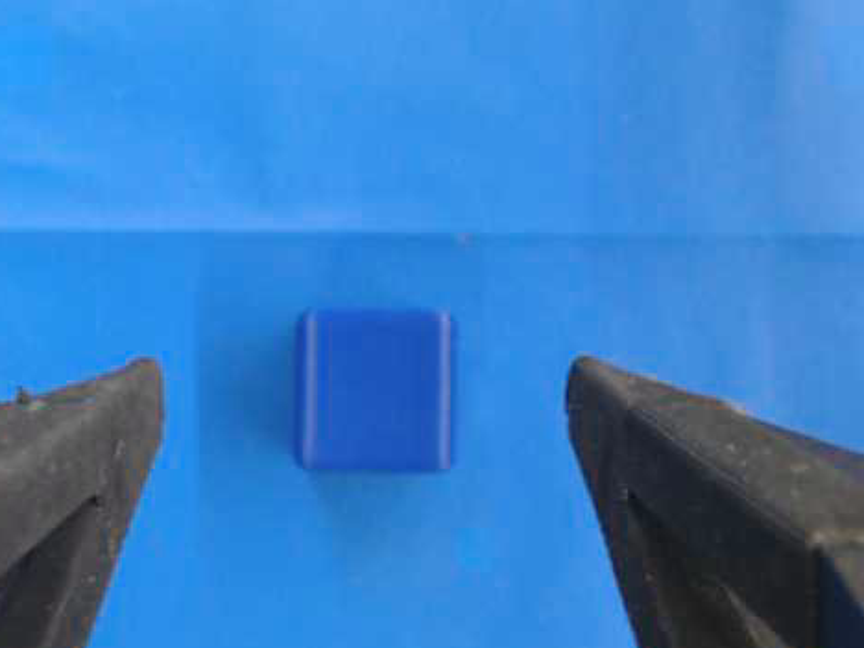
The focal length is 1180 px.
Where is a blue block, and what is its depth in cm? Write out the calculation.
Pixel: (373, 390)
Opposite edges: (372, 309), (372, 471)
Span in pixels = 471 - 309 = 162 px
Real span: about 4.1 cm
Distance from the camera = focal length * real span / span in pixels = 1180 * 4.1 / 162 = 29.9 cm
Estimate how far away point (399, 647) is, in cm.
33.5
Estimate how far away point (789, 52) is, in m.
0.343
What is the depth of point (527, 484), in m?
0.338
